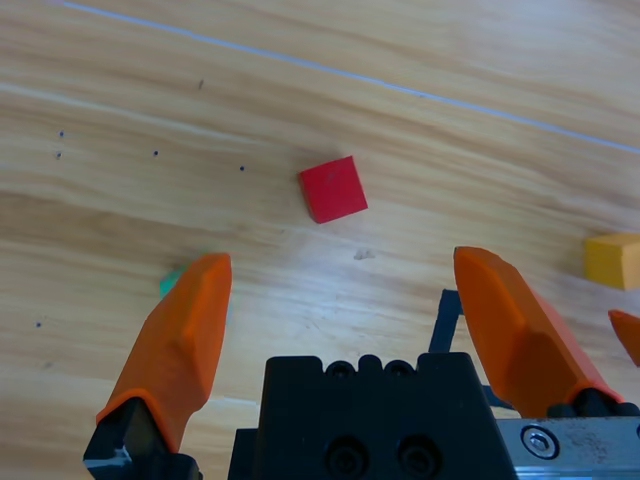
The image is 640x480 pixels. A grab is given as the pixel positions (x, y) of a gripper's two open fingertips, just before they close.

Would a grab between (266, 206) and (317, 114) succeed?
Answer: No

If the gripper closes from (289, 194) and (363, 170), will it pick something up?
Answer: Yes

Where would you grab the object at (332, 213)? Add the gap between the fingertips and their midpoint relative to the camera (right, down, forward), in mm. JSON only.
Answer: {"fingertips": [[291, 202], [366, 177]], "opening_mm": 62, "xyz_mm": [8, -42, 310]}

